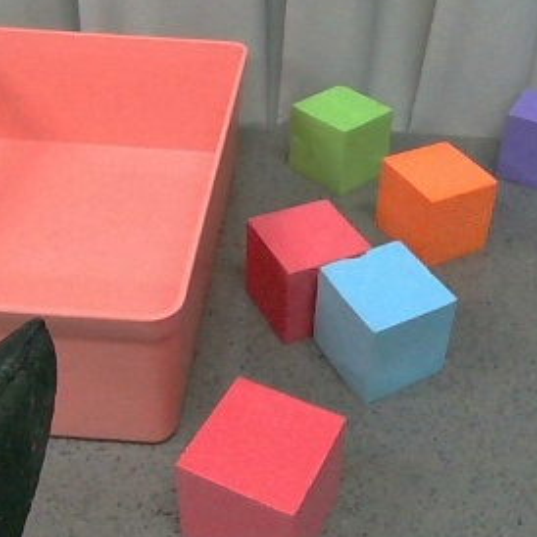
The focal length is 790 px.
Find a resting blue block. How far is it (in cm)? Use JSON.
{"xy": [381, 312], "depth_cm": 42.8}
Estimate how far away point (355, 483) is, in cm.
40.6
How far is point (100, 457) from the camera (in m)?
0.408
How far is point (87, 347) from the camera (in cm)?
36.4
